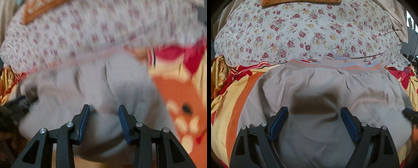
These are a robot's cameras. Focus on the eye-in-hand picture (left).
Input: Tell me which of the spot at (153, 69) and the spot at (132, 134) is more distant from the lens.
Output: When the spot at (153, 69) and the spot at (132, 134) are compared by camera distance, the farther is the spot at (153, 69).
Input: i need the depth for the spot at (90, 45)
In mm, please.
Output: The spot at (90, 45) lies at roughly 343 mm from the camera.
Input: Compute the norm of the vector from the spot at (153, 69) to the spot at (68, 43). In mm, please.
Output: distance from the spot at (153, 69) to the spot at (68, 43) is roughly 344 mm
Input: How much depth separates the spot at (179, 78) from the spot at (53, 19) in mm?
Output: Compared with the spot at (179, 78), the spot at (53, 19) is farther from the lens by 141 mm.
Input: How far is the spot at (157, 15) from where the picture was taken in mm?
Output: Looking through the camera, the spot at (157, 15) is about 263 mm away.
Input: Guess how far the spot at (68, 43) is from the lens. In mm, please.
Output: Relative to the camera, the spot at (68, 43) sits at a depth of 350 mm.
